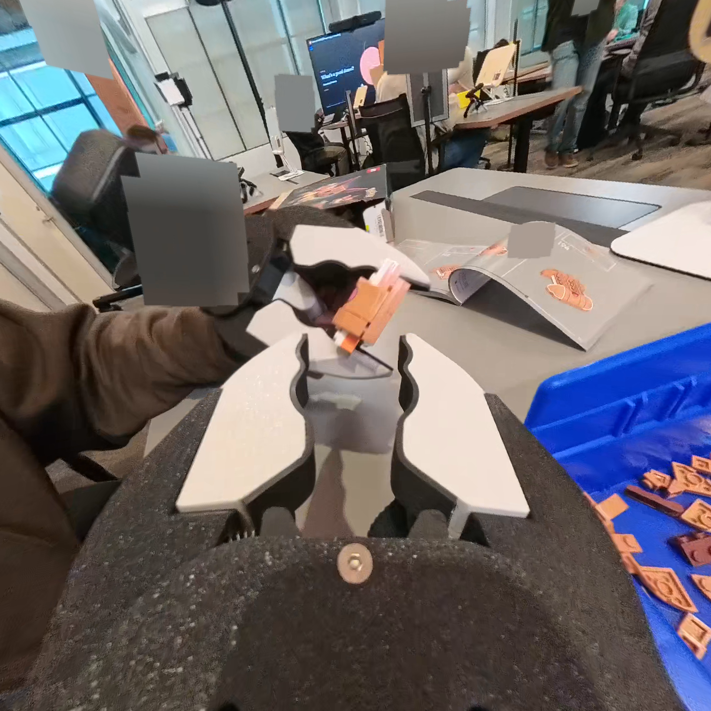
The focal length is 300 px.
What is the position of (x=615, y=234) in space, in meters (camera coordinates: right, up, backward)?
(0.330, 0.153, -0.378)

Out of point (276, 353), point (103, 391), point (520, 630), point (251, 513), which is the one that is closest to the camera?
point (520, 630)

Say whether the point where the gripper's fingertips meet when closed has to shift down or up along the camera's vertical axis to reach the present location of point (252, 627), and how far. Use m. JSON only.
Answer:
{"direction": "down", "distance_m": 0.048}

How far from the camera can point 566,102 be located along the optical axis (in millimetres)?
2676

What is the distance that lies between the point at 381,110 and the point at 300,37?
16.140ft

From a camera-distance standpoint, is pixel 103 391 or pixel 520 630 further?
pixel 103 391

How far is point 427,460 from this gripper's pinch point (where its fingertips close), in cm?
8.2

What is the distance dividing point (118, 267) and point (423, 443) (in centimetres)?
64.0

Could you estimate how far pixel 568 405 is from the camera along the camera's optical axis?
131mm

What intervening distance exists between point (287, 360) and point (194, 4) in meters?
7.06

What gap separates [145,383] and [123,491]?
1.078 ft

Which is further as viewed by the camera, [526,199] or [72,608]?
[526,199]

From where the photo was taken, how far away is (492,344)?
0.29 meters

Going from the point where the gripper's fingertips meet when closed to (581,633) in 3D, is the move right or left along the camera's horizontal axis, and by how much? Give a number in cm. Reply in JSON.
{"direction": "right", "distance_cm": 3.3}

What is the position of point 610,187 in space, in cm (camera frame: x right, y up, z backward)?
(40.9, 26.9, -47.8)

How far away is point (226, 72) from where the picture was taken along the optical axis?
4.84 meters

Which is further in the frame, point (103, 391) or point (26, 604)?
point (103, 391)

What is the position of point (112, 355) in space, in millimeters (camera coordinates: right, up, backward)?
(-266, 0, -327)

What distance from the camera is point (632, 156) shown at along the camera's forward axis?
2668 mm

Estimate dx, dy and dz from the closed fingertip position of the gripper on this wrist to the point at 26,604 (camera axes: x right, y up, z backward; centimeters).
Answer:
(-23.3, -18.6, -6.8)

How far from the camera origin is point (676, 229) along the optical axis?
347 millimetres

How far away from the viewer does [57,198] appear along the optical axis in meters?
0.13

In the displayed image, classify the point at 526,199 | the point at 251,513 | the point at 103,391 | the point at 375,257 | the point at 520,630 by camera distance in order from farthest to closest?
the point at 526,199 > the point at 103,391 > the point at 375,257 > the point at 251,513 > the point at 520,630

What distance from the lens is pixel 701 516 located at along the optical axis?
152 mm

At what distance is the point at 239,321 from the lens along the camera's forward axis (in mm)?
189

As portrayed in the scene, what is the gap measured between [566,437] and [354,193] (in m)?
0.55

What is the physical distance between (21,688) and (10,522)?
0.349 feet
